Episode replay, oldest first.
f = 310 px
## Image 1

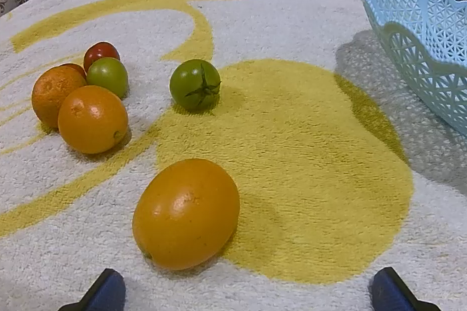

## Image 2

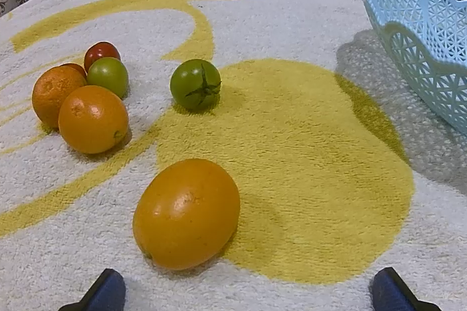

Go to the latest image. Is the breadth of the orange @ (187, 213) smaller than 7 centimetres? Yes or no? yes
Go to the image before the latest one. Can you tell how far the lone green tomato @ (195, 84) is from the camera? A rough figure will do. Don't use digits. sixteen centimetres
